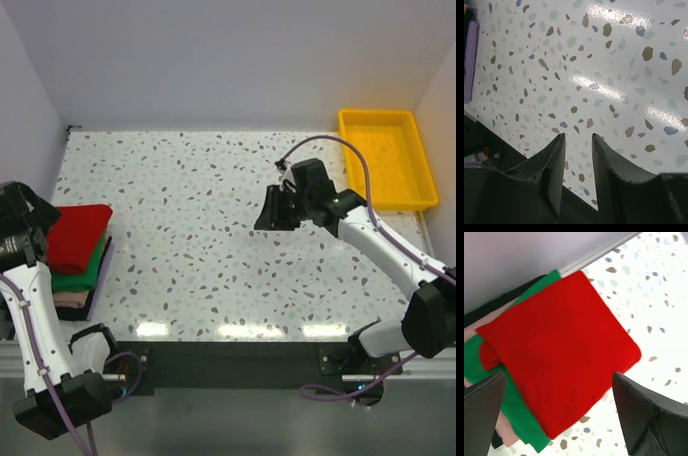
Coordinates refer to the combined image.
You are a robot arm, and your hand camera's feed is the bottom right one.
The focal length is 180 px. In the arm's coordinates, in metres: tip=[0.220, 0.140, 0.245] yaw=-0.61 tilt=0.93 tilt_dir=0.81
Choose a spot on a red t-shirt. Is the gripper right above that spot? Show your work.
Red t-shirt: pixel (560, 351)
Going straight down, the gripper lands at: (544, 367)
Error right in the image ≈ 0.027 m
Error up in the image ≈ 0.025 m
Image right, in the arm's axes = (cos(yaw), sin(yaw)) = (cos(-0.61), sin(-0.61)) = (0.820, -0.573)
Image up, in the arm's axes = (-sin(yaw), cos(yaw)) = (0.573, 0.820)
Move = error right × image right + error up × image up = 0.027 × (0.820, -0.573) + 0.025 × (0.573, 0.820) = (0.036, 0.005) m
Goal = tip + move = (0.220, 0.140) + (0.036, 0.005) = (0.256, 0.145) m
Length of the move = √(0.036² + 0.005²) = 0.036 m
Lined up (within 0.02 m)? 0.036 ≥ 0.02, so no
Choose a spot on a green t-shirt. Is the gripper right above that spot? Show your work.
Green t-shirt: pixel (469, 360)
Going straight down, the gripper lands at: (544, 367)
Error right in the image ≈ -0.107 m
Error up in the image ≈ 0.010 m
Image right, in the arm's axes = (cos(yaw), sin(yaw)) = (cos(-0.61), sin(-0.61)) = (0.820, -0.573)
Image up, in the arm's axes = (-sin(yaw), cos(yaw)) = (0.573, 0.820)
Move = error right × image right + error up × image up = -0.107 × (0.820, -0.573) + 0.010 × (0.573, 0.820) = (-0.082, 0.070) m
Goal = tip + move = (0.220, 0.140) + (-0.082, 0.070) = (0.138, 0.210) m
Length of the move = √((-0.082)² + 0.070²) = 0.108 m
Lined up (within 0.02 m)? 0.108 ≥ 0.02, so no
